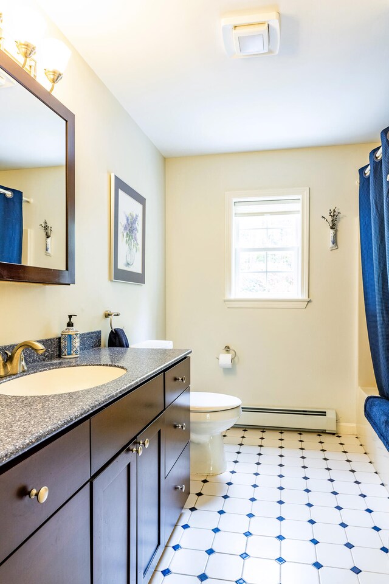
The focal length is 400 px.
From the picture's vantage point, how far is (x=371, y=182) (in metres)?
2.61

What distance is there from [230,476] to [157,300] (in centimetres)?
147

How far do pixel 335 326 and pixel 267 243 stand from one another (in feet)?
2.94

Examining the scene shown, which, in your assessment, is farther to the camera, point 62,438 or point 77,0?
point 77,0

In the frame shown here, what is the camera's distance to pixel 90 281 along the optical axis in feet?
7.08

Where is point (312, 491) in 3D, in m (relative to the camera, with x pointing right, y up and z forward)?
(0.67, -1.14, 2.30)

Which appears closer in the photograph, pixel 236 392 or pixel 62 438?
pixel 62 438

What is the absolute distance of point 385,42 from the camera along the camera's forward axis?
76.5 inches

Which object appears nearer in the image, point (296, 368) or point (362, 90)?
point (362, 90)

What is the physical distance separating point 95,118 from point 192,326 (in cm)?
191

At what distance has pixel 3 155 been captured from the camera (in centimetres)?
137

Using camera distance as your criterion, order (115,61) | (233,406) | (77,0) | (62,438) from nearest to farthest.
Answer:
(62,438), (77,0), (115,61), (233,406)

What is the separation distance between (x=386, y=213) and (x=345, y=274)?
3.26ft

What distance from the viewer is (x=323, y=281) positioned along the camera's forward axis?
3285 mm

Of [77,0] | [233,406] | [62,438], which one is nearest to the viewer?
[62,438]

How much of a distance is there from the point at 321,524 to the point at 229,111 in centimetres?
246

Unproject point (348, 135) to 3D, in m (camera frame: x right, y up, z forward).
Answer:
(1.17, 1.18, 3.04)

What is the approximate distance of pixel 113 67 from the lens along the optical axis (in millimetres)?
2146

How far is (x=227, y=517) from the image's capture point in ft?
6.63

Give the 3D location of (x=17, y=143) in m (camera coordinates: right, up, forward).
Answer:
(-0.64, 0.54, 1.45)

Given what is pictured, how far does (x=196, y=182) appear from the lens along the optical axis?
352 centimetres

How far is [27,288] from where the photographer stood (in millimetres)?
1627

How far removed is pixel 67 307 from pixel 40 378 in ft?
1.78
